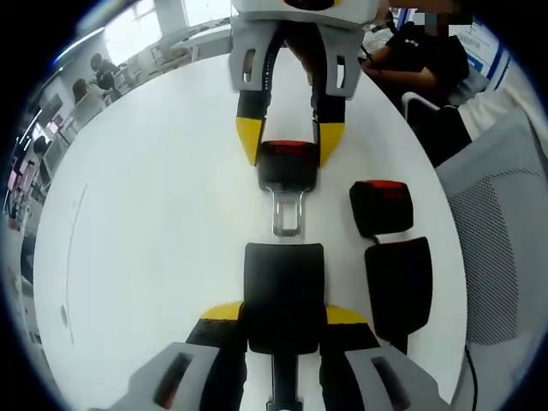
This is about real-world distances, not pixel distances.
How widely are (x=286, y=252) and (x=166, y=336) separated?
12.9 cm

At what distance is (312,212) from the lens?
0.148 metres

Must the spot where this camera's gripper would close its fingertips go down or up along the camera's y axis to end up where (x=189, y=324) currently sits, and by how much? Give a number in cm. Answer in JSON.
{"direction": "down", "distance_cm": 2.8}

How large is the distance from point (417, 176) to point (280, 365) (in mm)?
227

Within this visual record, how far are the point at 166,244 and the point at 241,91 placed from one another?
0.142 m

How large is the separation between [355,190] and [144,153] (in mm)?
253

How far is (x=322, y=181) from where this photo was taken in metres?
0.160

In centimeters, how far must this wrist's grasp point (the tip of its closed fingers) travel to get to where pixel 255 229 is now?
6.0

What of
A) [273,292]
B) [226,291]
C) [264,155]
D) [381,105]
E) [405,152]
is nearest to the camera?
[273,292]

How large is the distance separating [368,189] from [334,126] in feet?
0.190

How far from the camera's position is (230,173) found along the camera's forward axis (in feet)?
0.534

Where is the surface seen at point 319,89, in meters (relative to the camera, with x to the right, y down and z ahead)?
(0.031, -0.100, 0.115)

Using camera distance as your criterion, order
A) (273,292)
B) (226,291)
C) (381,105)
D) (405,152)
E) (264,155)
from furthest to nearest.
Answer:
(381,105), (405,152), (264,155), (226,291), (273,292)

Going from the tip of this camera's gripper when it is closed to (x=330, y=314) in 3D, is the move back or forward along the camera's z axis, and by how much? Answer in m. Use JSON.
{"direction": "back", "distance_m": 0.030}

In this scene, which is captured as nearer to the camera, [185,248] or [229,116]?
[185,248]

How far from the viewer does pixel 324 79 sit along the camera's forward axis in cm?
10.7

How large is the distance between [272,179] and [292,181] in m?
0.016

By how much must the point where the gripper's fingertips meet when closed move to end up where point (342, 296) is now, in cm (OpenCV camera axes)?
(4.4, 0.2, 0.8)

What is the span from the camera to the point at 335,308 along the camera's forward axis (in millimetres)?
91

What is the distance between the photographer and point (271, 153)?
5.69 inches

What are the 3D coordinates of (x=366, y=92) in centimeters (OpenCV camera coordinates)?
(14.5, -21.1, 23.0)

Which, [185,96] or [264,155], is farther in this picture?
[185,96]

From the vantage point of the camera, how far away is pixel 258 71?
0.330ft

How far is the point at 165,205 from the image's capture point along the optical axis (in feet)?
0.494

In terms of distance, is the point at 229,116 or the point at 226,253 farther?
the point at 229,116

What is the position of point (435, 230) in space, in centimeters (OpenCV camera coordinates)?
(16.5, 1.5, 14.2)

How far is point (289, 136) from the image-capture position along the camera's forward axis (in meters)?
0.181
